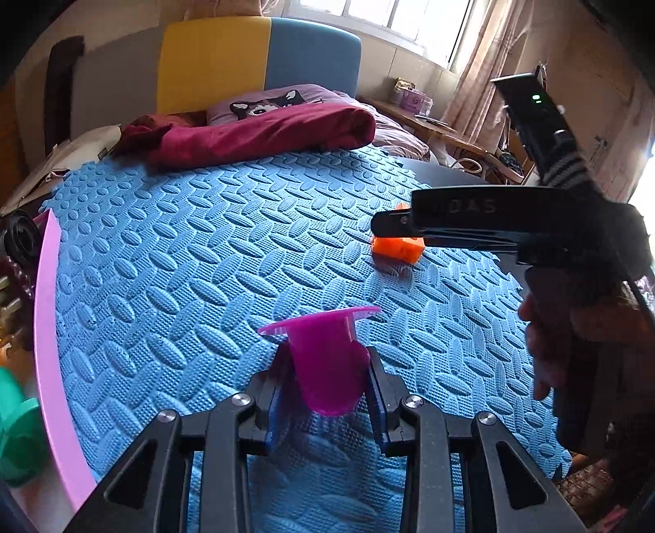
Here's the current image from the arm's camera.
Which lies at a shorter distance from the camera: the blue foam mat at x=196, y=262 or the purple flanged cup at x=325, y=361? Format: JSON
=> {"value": "purple flanged cup"}
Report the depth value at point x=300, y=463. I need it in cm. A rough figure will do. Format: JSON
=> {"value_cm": 10}
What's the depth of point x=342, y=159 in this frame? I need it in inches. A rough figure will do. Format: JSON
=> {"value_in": 13}
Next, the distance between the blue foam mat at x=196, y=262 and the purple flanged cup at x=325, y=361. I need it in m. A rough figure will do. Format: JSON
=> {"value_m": 0.12}
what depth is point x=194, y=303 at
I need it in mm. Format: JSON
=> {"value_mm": 137}
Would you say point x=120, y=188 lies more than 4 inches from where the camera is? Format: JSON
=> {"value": true}
